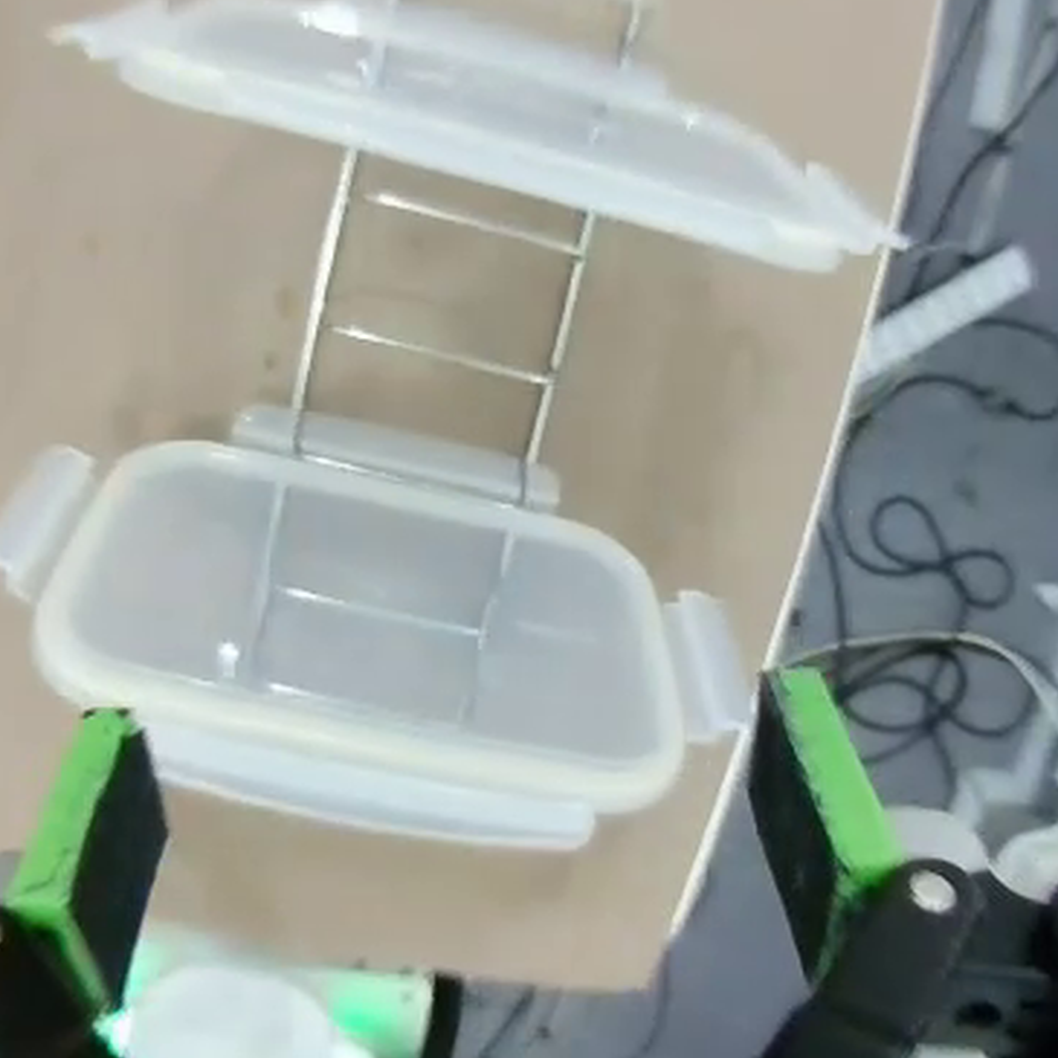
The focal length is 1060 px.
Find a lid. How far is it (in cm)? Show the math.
Location: (294, 607)
Opposite edges: (62, 558), (677, 692)
Span in the image = sqrt((677 - 62)**2 + (692 - 558)**2) = 629 px
True span ~ 18.5 cm
Depth = focal length * true span / span in the image = 1060 * 18.5 / 629 = 31.2 cm
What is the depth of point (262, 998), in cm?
59.7
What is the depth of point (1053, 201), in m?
1.29
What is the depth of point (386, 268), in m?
0.38
